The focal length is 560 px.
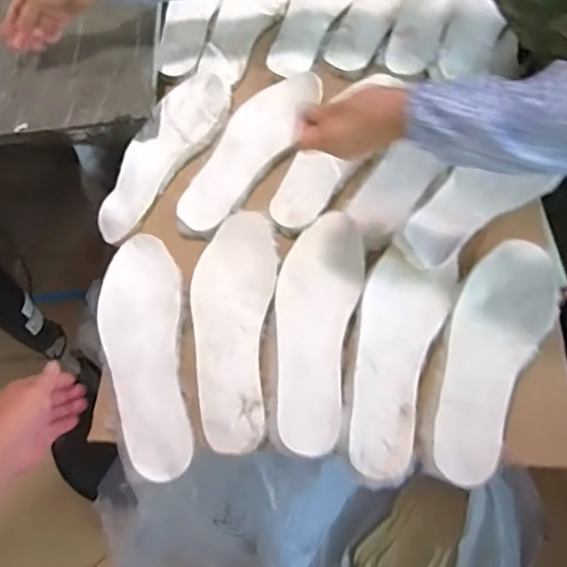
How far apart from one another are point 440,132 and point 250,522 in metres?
0.821

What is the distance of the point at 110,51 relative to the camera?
0.807m

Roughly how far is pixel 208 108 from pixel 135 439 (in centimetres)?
45.6

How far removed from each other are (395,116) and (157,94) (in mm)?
419

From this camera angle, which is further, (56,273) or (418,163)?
(56,273)

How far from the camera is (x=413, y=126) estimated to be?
515 millimetres

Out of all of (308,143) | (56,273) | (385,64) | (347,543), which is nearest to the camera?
(308,143)

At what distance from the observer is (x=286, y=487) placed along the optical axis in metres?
1.040

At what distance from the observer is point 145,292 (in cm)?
64.5

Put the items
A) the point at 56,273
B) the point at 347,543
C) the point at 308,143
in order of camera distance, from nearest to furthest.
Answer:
the point at 308,143, the point at 347,543, the point at 56,273

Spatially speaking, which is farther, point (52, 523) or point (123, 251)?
point (52, 523)

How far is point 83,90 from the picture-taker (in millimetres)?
782

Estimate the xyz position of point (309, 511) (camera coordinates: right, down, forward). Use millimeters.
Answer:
(47, 421, 1050)

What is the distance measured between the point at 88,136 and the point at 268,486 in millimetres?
678

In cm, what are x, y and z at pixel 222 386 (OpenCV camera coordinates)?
(-6.5, 10.9, 60.2)

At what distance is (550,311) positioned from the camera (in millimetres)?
623

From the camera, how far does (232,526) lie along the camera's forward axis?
107.3 cm

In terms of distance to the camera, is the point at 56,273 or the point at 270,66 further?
the point at 56,273

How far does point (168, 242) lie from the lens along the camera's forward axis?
2.336ft

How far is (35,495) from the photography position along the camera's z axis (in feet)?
3.944

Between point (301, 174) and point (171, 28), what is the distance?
346mm

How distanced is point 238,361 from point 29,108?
18.76 inches

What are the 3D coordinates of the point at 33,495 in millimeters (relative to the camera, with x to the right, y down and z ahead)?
(-533, 453, 1201)
